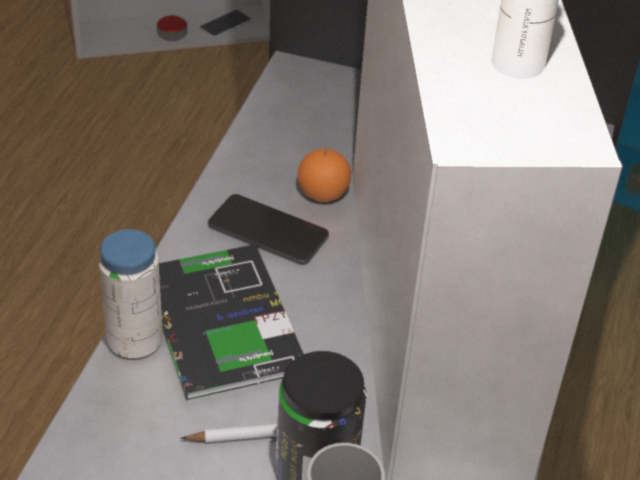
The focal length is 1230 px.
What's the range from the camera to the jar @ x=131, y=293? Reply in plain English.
1.35m, roughly.
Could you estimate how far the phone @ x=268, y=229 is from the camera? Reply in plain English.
Around 1.60m.
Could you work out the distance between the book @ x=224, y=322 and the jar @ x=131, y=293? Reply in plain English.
Approximately 0.15m.
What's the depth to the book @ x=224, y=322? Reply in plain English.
Its depth is about 1.47m.
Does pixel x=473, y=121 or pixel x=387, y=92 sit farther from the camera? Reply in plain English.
pixel x=387, y=92
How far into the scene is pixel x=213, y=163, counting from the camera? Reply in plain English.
It's roughly 1.70m from the lens.
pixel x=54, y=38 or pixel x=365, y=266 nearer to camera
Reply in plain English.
Pixel x=365, y=266 is closer to the camera.
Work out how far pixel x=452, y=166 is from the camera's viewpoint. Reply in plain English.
The depth is 1.00m.
